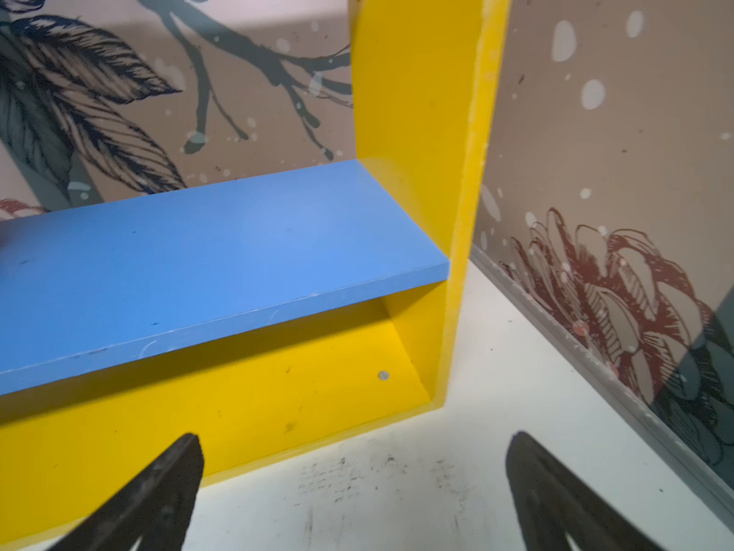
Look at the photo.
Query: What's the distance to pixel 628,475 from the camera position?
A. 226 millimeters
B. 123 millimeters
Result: A
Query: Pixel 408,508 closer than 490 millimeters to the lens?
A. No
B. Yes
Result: B
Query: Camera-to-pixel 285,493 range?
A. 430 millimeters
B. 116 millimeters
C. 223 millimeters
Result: C
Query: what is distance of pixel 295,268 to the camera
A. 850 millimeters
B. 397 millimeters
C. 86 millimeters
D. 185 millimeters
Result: D
